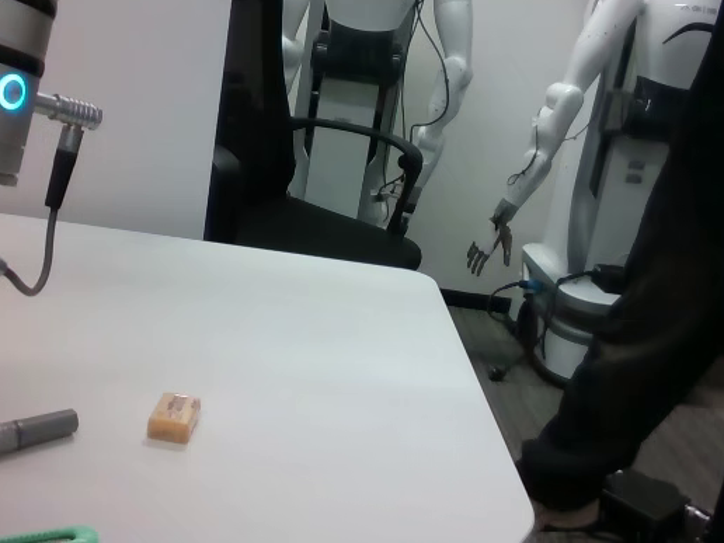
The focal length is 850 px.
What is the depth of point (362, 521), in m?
0.41
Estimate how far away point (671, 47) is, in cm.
235.8
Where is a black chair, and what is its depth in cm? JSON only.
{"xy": [279, 150], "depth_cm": 207.0}
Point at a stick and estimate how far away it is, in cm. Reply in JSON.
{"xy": [11, 434], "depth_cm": 42.5}
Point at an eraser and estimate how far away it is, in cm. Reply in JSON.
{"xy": [173, 417], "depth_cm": 45.9}
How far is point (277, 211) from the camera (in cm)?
205.3
